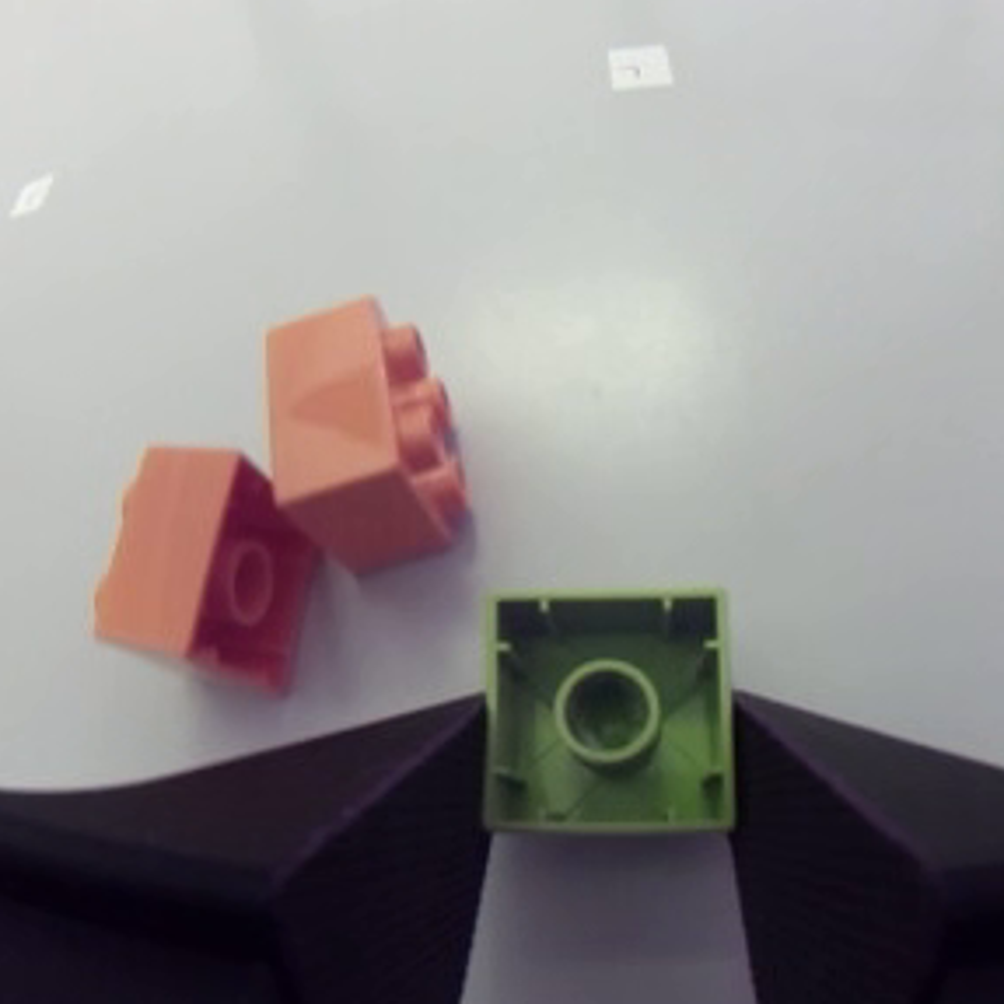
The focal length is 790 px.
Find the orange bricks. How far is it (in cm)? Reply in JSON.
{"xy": [362, 432], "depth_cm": 10.6}
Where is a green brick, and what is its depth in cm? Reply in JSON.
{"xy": [610, 701], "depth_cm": 10.4}
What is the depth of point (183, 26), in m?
0.224
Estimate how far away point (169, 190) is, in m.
0.181
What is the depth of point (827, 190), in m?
0.157
